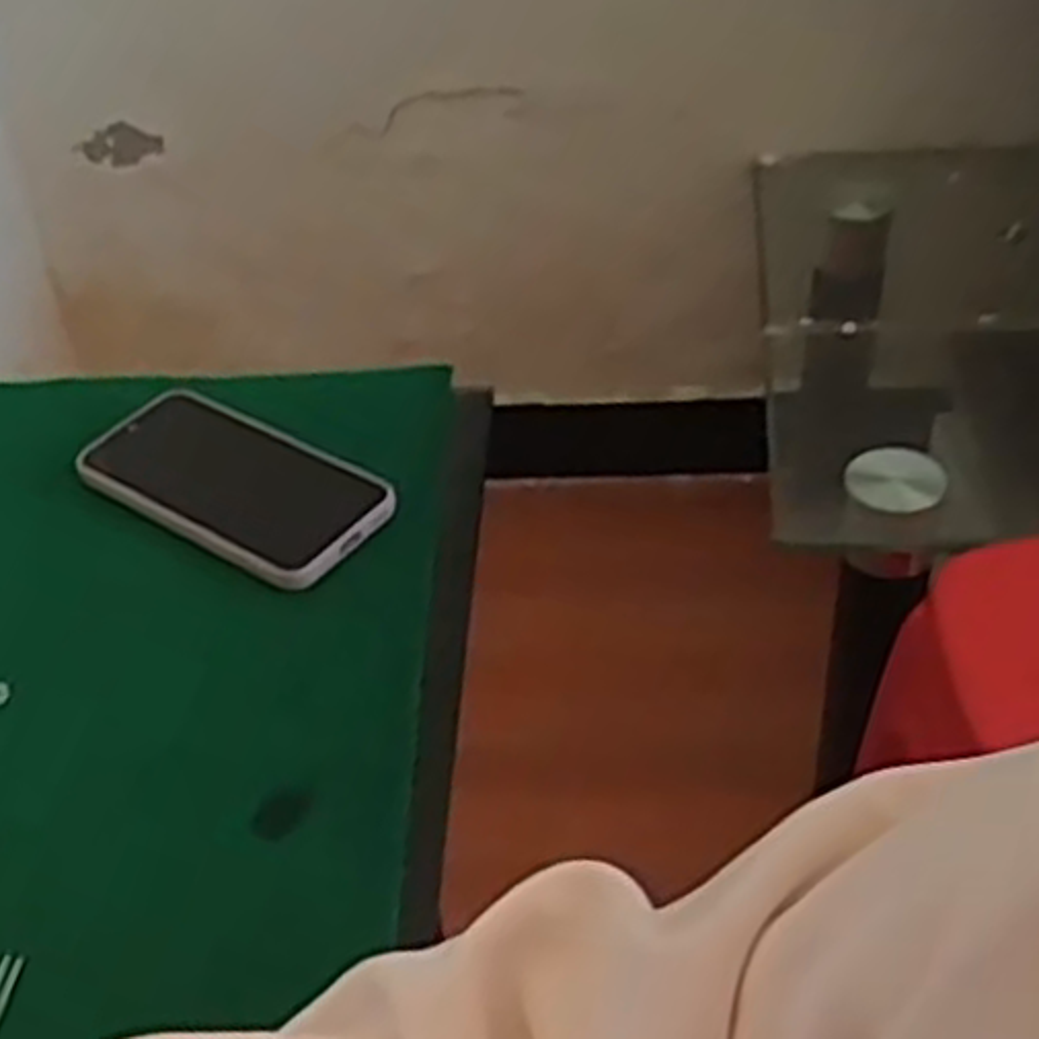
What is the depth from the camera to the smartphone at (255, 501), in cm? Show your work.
Edges: (115, 425), (360, 548)
True span across the line of sight ≈ 13.5 cm
Span in the image = √((360 - 115)² + (548 - 425)²) = 274 px
Focal length ≈ 1500 px
Distance = focal length · true span / span in the image = 1500 · 13.5 / 274 = 73.9 cm
